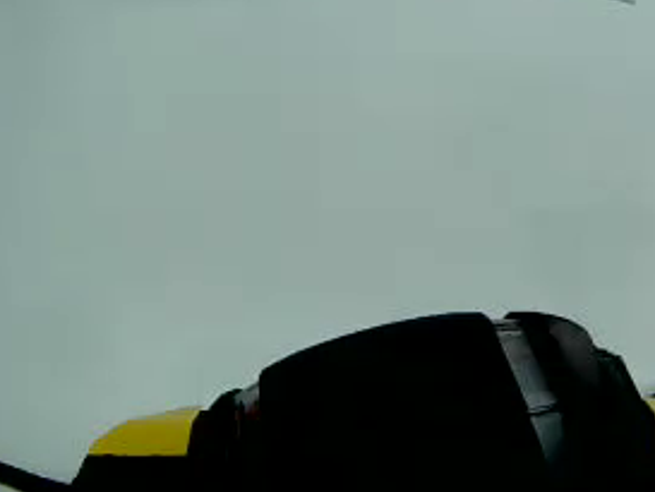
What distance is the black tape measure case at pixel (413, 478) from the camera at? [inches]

2.4 inches

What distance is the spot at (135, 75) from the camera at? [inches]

9.4 inches

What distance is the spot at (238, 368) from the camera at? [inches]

6.0 inches

